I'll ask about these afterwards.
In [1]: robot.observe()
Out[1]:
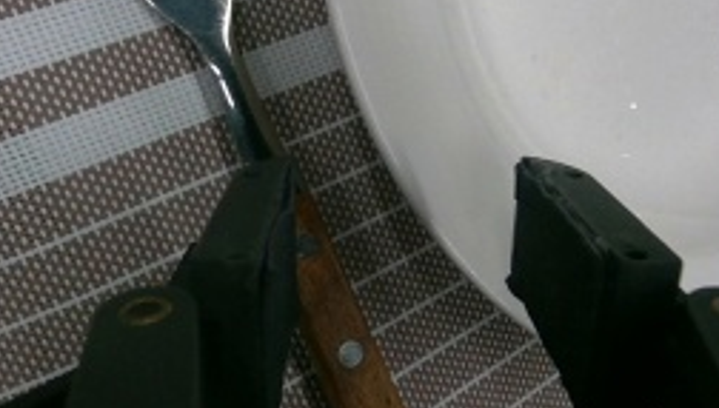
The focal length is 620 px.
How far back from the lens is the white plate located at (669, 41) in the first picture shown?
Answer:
182 millimeters
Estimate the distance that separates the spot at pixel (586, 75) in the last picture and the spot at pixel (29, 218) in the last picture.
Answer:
143 millimeters
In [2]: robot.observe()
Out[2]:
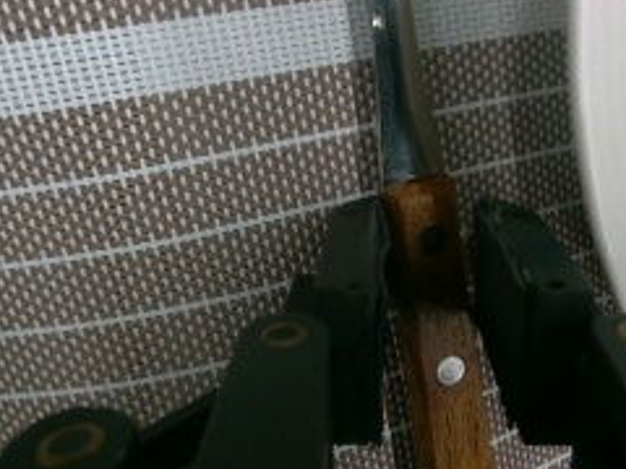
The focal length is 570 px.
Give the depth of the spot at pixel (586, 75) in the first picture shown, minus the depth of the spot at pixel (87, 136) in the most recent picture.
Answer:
76 millimeters
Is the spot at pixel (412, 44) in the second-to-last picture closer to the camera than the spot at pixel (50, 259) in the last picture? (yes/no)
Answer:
No
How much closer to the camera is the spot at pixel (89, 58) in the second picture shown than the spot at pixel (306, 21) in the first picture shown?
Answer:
53 millimeters
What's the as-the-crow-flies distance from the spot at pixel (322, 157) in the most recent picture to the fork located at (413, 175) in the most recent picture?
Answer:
18 millimeters
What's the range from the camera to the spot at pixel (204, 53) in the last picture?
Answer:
95 millimeters
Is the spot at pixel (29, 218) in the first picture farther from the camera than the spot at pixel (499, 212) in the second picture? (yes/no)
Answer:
Yes
